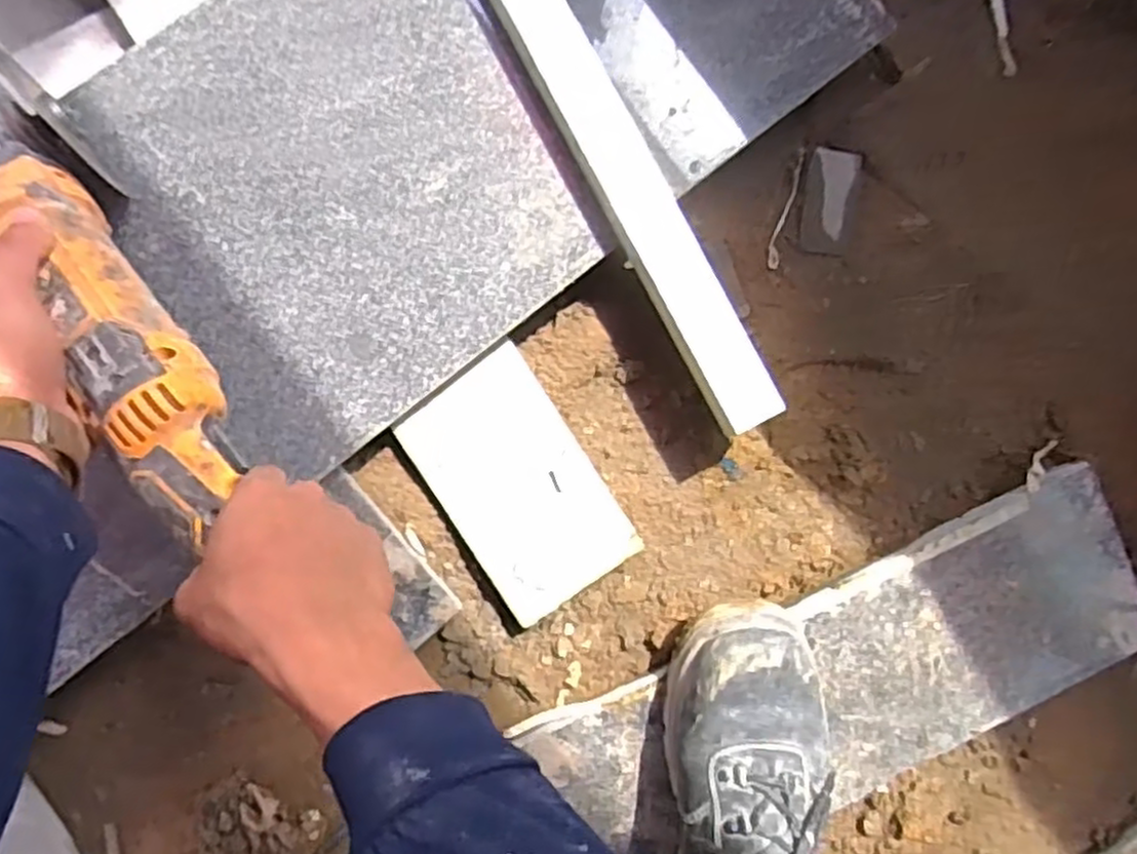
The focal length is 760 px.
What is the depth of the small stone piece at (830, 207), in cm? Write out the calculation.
Endpoints: (838, 149), (818, 254)
Physical size ≈ 8.2 cm
Apparent size = √((838 - 818)² + (254 - 149)²) = 107 px
Depth = focal length × physical size / apparent size = 760 × 8.2 / 107 = 58.2 cm
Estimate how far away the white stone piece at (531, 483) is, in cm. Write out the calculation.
Endpoints: (450, 383), (584, 588)
Physical size ≈ 17.5 cm
Apparent size = √((584 - 450)² + (588 - 383)²) = 245 px
Depth = focal length × physical size / apparent size = 760 × 17.5 / 245 = 54.3 cm
